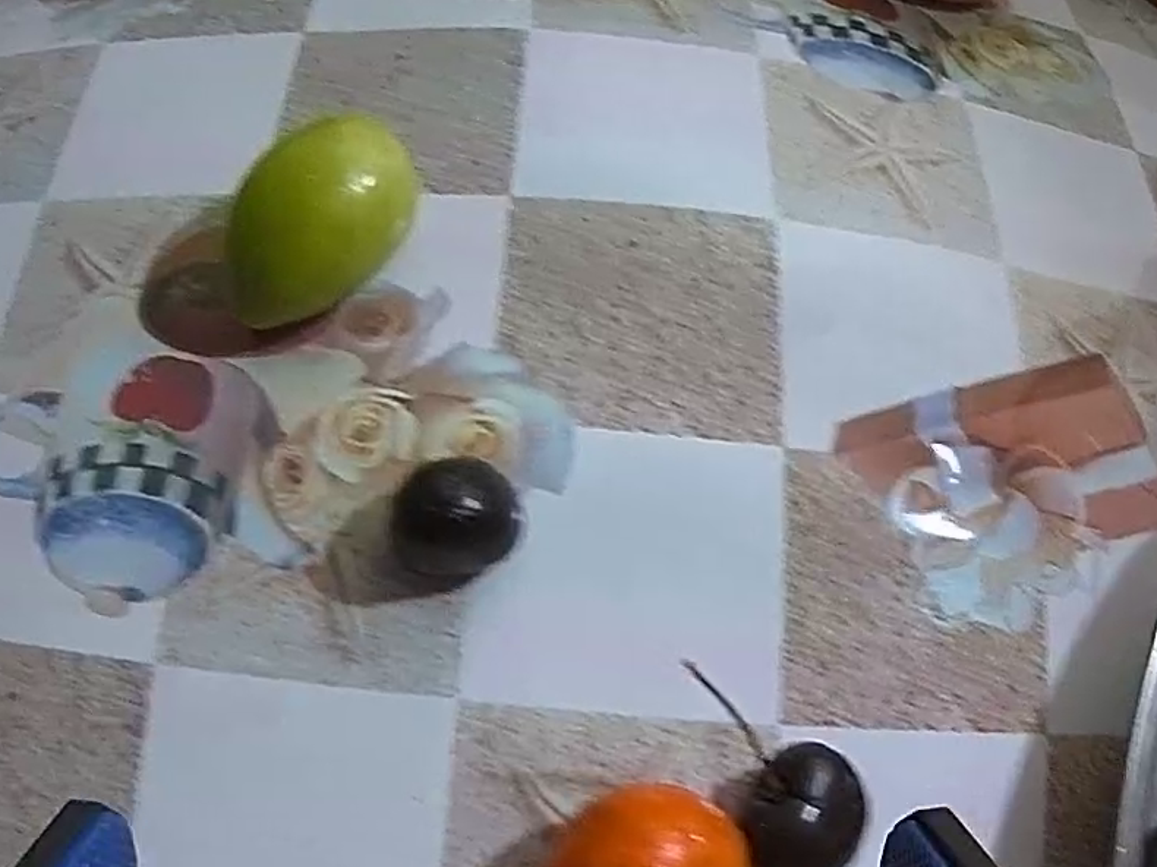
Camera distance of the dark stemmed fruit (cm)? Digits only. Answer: 15.5
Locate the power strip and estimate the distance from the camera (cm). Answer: not in frame
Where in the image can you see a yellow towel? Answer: no yellow towel in this image
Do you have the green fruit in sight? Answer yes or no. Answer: yes
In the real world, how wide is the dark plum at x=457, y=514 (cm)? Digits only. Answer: 2.7
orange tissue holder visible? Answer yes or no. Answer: no
